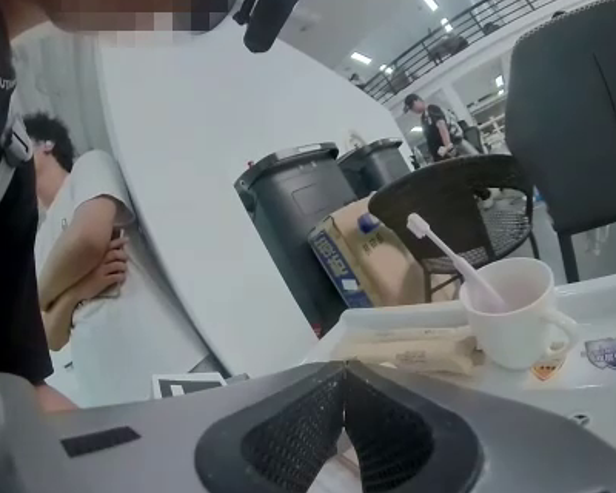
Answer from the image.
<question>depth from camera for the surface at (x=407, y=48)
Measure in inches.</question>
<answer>164.8 in.</answer>
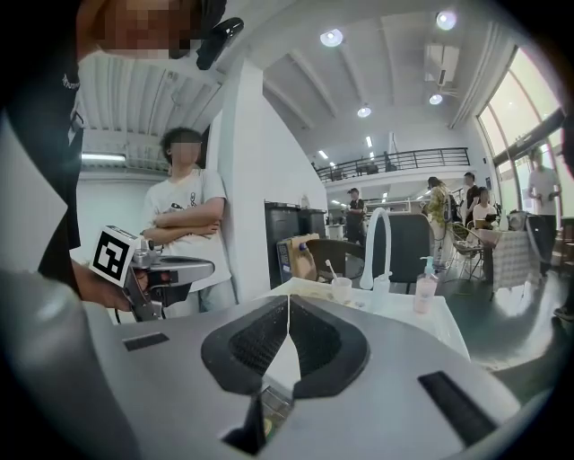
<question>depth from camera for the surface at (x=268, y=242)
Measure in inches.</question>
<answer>48.5 in.</answer>
